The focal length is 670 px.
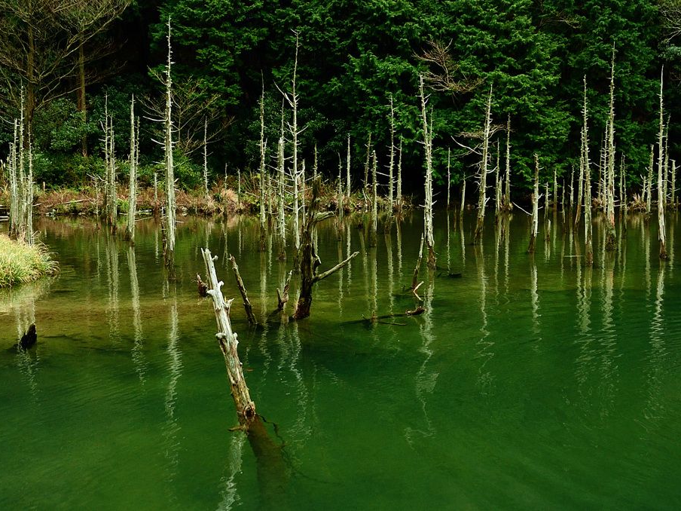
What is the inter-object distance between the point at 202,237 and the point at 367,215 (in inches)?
576

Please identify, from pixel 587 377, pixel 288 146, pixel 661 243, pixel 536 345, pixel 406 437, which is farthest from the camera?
pixel 288 146

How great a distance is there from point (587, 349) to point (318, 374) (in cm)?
468

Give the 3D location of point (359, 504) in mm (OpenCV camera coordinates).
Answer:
(189, 2449, 6634)

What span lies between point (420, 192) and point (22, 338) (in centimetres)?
3967

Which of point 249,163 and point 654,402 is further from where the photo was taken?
point 249,163

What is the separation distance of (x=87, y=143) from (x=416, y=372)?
40.9m

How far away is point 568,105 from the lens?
42.5 metres

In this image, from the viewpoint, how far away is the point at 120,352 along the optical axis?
458 inches

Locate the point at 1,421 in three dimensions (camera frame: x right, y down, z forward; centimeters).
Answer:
(-436, 214, 879)

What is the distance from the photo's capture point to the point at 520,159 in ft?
138

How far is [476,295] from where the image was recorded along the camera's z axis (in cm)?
1644

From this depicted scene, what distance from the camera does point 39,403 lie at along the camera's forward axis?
30.8 ft

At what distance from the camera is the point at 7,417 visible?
8906 mm

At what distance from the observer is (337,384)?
10.00m

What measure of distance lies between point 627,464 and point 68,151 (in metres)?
43.2

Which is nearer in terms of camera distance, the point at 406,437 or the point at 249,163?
the point at 406,437

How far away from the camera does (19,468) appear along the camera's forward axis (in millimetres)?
7554

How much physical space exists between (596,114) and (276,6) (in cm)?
2263

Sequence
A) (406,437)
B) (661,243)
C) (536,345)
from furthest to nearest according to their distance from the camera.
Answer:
(661,243), (536,345), (406,437)

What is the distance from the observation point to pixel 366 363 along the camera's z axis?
10845 mm

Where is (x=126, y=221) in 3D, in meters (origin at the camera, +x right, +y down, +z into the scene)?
(-12.51, -2.00, 39.73)
